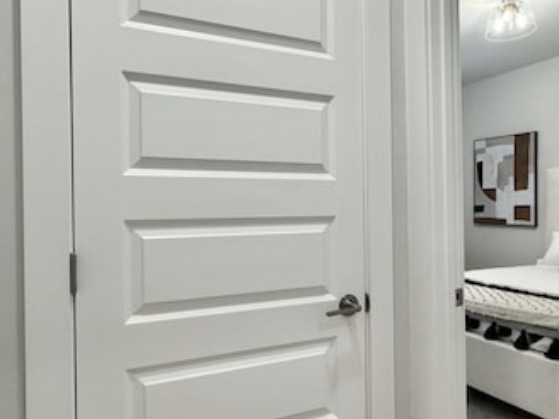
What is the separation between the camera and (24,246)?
1.04 meters

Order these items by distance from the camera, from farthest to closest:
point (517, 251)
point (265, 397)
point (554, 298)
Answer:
point (517, 251)
point (554, 298)
point (265, 397)

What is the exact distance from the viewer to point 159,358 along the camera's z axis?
3.77 feet

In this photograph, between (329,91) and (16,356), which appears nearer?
(16,356)

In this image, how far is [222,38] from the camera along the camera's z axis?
123 centimetres

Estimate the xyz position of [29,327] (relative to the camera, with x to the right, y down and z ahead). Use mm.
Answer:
(-551, 264, 1031)

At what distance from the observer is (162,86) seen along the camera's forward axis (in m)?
1.17

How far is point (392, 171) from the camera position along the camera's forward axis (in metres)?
1.44

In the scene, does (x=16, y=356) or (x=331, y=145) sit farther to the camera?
(x=331, y=145)

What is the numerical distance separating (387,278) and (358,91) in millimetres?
584

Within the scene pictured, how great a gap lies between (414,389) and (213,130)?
1.02 m

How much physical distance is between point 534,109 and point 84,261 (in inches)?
195

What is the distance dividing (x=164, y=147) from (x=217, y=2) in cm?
41

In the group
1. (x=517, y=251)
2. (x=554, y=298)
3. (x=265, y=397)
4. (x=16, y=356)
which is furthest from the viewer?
(x=517, y=251)

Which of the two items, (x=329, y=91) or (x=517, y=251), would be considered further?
(x=517, y=251)

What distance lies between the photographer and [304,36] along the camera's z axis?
1.32 meters

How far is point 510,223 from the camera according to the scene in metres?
4.91

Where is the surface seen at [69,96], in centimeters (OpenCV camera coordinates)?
(-48, -26, 108)

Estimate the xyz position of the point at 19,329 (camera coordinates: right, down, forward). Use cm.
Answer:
(-58, 27, 104)

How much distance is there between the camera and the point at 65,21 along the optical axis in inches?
42.6

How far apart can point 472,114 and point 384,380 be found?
16.0 ft

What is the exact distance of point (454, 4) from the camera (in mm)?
1440
